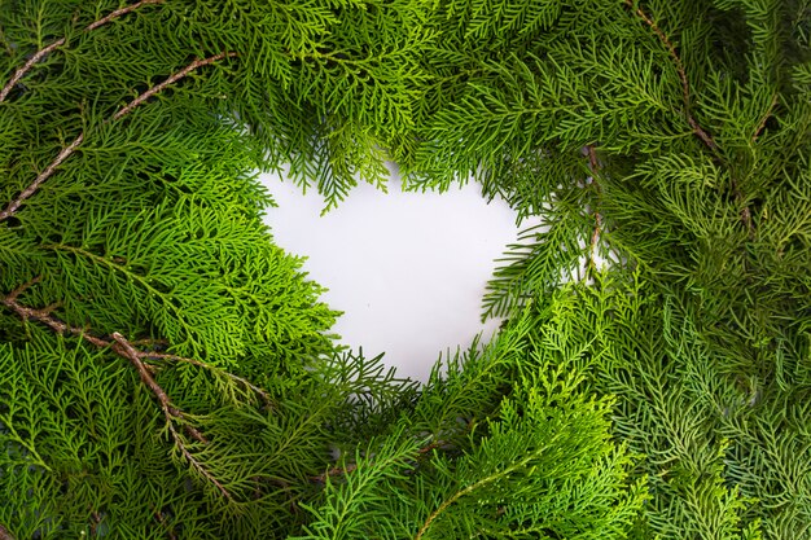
**Question:** What's the overall length of the thin stick @ (165, 407) (millimeters)?
**Answer:** 102

**Question:** how wide would u say the thin stick @ (165, 407) is
In millimeters, please.
**Answer:** 6

**Question:** Tell me how far it is between the dry branch @ (597, 216) and the thin stick @ (165, 407). In millimeters, please.
**Answer:** 257

